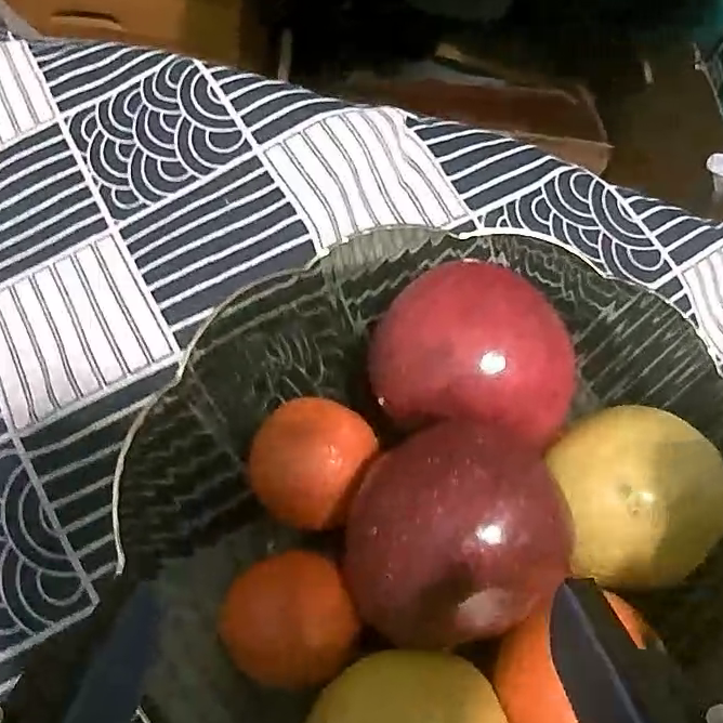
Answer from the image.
Prompt: If the orange fruit @ (287,619) and the dark red apple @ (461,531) are sorted by x with reverse=True, which ends up last, the dark red apple or the orange fruit @ (287,619)?
(A) the dark red apple
(B) the orange fruit
Response: B

Prompt: Suppose a bug flipped the camera feed horizontally. Would the orange fruit @ (287,619) then show up to the left or right of the dark red apple?
(A) left
(B) right
Response: B

